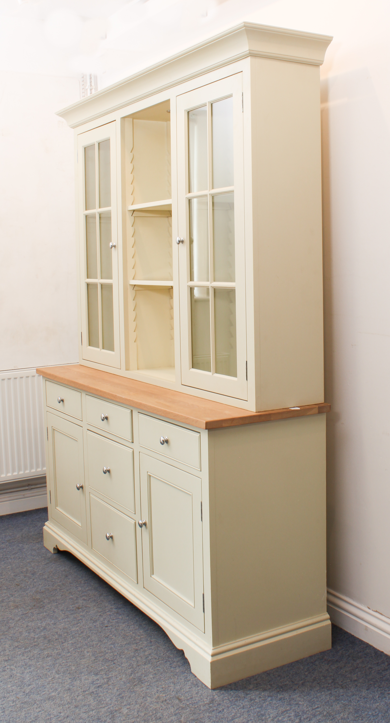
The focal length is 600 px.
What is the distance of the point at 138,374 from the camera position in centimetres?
266

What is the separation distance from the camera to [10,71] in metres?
3.42

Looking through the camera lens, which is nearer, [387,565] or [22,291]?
[387,565]

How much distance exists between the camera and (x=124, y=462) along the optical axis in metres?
2.43

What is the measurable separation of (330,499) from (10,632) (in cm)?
134

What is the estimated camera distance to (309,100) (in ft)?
6.50

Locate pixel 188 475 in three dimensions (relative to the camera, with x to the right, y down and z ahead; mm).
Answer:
(-22, 382, 2020)

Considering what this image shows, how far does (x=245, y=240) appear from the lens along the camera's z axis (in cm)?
192

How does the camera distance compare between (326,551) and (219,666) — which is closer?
(219,666)

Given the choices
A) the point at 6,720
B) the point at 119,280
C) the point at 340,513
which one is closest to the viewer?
the point at 6,720

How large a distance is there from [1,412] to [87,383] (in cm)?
108

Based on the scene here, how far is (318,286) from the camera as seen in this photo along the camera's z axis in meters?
2.05

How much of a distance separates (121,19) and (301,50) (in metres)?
1.73

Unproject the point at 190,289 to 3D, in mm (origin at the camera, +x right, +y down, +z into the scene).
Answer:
(-16, -265, 2215)

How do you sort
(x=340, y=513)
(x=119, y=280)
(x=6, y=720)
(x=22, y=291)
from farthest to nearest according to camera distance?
(x=22, y=291), (x=119, y=280), (x=340, y=513), (x=6, y=720)

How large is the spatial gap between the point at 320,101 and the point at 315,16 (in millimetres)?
338

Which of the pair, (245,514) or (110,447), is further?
(110,447)

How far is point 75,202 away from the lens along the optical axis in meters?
3.33

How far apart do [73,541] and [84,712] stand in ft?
3.62

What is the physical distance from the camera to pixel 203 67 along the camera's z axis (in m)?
2.03

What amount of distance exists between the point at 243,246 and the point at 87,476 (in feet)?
4.54

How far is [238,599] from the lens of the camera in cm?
198

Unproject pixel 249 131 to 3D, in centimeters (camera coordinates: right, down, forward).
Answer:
(17, -72, 187)
